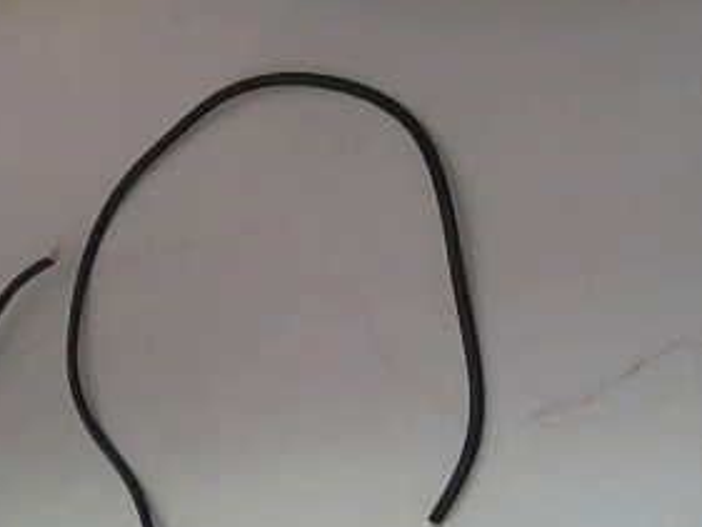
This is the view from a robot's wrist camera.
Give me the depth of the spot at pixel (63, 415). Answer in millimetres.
288 millimetres.
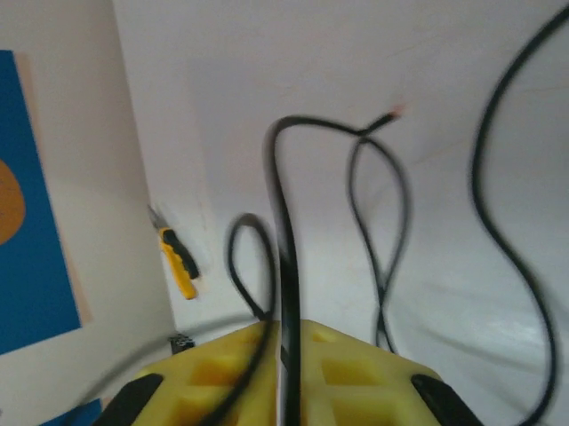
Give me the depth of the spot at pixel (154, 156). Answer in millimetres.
468 millimetres.
